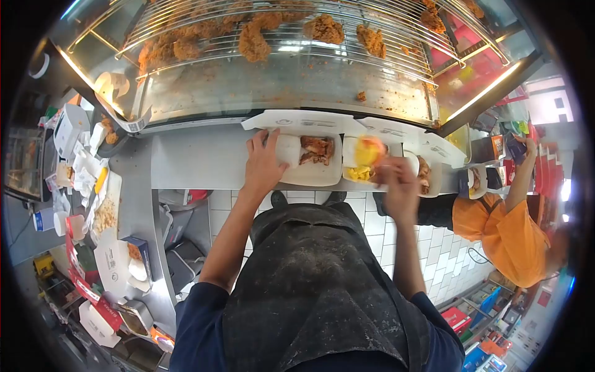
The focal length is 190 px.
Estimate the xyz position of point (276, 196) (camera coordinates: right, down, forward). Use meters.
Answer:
(-0.119, 0.032, 1.288)

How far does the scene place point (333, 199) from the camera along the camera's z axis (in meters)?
1.275

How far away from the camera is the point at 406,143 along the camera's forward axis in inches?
20.85

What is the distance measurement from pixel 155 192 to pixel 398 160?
695 millimetres

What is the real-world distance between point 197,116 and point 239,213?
239 mm

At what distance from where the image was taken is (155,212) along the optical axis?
52.0 centimetres

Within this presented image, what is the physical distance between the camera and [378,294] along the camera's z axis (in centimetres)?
20.0

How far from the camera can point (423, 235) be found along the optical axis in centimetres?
140.7

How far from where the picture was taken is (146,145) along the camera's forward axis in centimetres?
48.0

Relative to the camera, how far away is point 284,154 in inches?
18.43

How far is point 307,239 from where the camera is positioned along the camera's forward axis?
0.341 meters

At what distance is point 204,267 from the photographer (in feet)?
1.147

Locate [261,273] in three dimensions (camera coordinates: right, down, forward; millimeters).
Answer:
(-50, 125, 272)

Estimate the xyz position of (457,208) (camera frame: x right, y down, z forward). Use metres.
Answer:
(0.752, 0.076, 0.635)

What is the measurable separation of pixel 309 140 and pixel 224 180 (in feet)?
0.863

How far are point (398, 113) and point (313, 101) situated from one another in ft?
0.713
